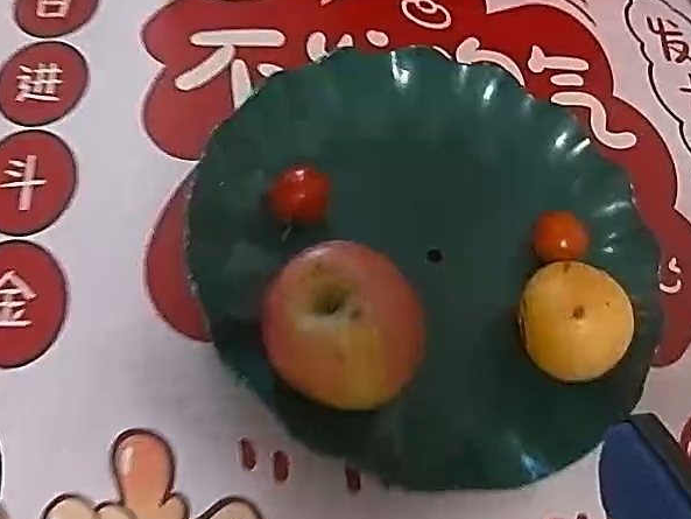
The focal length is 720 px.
Question: Which way along the image's horizontal axis does the cherry tomato at (558,239) need to go to meet the dark green wavy plate at (442,160)? Reply with left or right.
Answer: left

Question: Can you tell me if the red apple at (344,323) is narrow enough for a gripper that opens to 100 millimetres? Write 1 for yes and 0 for no.
Answer: 1

Question: What horizontal direction, left or right, takes the red apple to the cherry tomato at (558,239) in this picture?
Answer: right

